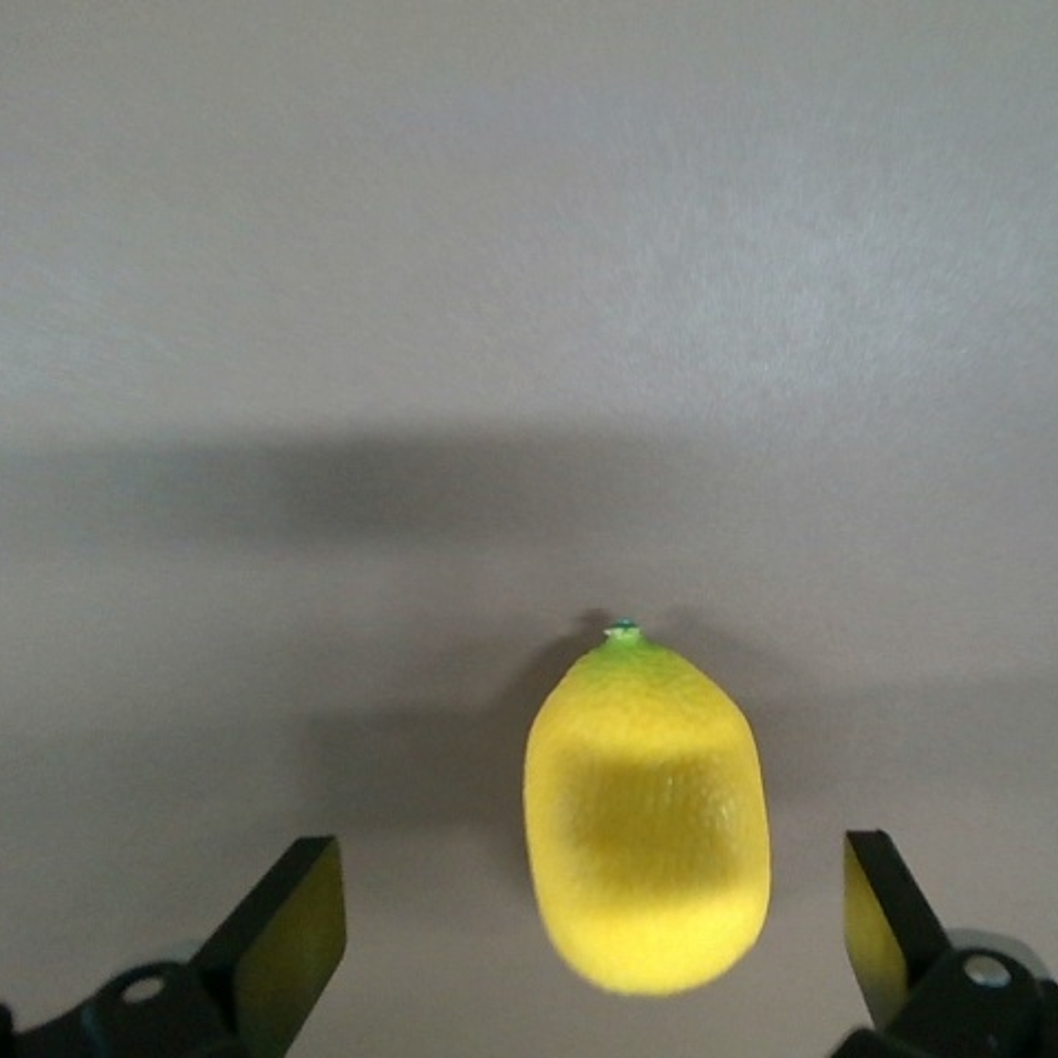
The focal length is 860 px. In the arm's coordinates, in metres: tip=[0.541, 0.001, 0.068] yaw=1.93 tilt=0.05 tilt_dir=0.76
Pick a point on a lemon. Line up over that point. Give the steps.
Lemon: pixel (642, 781)
Spot straight below the gripper: (596, 818)
Gap right in the image ~ 0.009 m
Gap up in the image ~ 0.007 m
Image right, in the arm's axes = (cos(yaw), sin(yaw)) = (cos(1.93), sin(1.93)) = (-0.352, 0.936)
Image up, in the arm's axes = (-sin(yaw), cos(yaw)) = (-0.936, -0.352)
Move = gap right * image right + gap up * image up = 0.009 * (-0.352, 0.936) + 0.007 * (-0.936, -0.352) = (-0.010, 0.006) m
Target = tip + move = (0.541, 0.001) + (-0.010, 0.006) = (0.531, 0.007) m
Length of the move = sqrt((-0.010)**2 + 0.006**2) = 0.012 m
Lined up before the move (within 0.02 m)? 0.012 < 0.02, so yes
